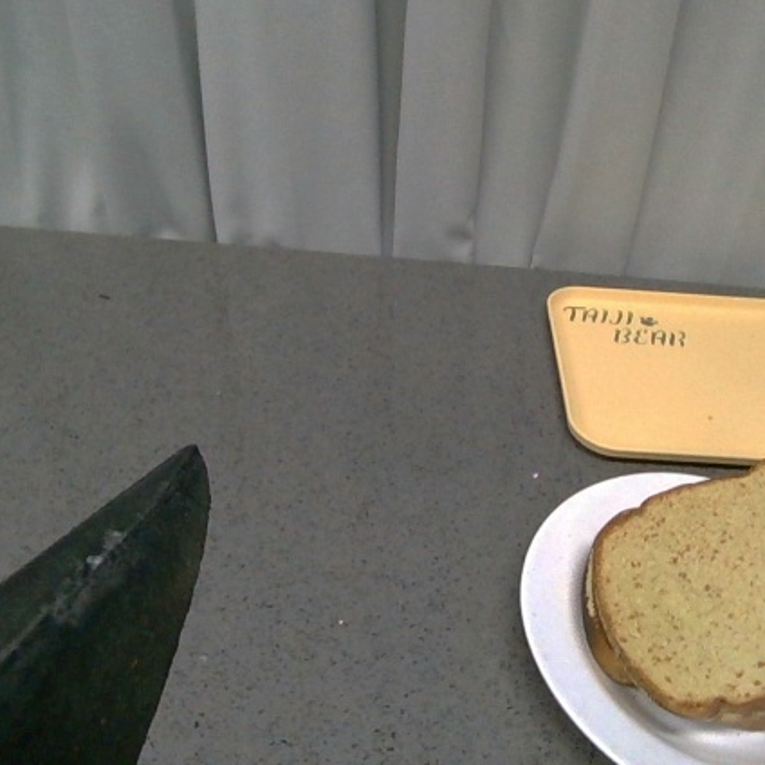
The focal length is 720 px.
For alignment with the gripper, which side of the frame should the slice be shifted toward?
left
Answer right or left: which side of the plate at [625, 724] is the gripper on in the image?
left
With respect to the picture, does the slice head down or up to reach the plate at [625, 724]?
down
